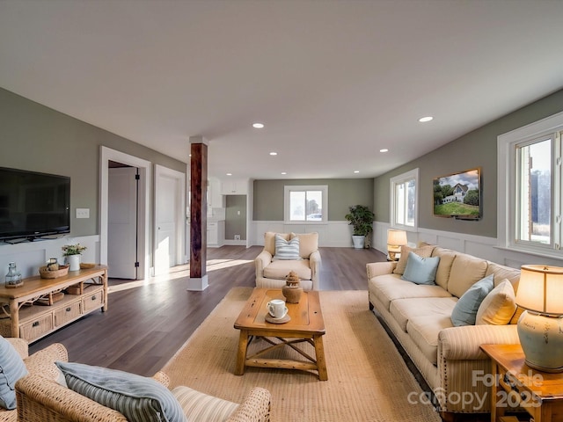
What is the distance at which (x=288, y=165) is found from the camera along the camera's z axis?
641 centimetres

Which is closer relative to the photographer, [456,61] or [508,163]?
[456,61]

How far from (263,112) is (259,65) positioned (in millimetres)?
938

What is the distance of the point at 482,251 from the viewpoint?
354 cm

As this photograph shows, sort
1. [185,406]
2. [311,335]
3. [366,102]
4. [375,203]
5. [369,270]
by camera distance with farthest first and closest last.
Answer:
[375,203]
[369,270]
[366,102]
[311,335]
[185,406]

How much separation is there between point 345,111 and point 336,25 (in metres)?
1.40

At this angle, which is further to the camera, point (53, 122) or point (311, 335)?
point (53, 122)

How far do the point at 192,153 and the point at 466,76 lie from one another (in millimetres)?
3466

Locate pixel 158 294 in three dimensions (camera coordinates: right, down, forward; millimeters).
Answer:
(-1835, 1256, 3871)

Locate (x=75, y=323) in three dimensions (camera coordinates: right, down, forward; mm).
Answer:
(-2330, 1267, 2924)

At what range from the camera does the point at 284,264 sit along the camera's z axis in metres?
3.88

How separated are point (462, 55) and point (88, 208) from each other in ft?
14.6

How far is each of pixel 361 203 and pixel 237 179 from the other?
4.33 meters

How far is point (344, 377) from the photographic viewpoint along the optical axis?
2.01 m

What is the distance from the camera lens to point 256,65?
6.75 feet

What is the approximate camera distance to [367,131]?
371 cm

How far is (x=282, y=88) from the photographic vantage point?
242 centimetres

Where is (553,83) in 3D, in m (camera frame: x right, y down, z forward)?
(2.44, -1.15, 2.32)

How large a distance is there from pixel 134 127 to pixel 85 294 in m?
2.22

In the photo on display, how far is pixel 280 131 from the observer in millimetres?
3693

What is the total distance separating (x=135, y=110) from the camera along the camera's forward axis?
2.97 m

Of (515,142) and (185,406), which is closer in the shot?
(185,406)

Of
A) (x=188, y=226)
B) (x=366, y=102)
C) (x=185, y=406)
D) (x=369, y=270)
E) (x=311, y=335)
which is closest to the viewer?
(x=185, y=406)
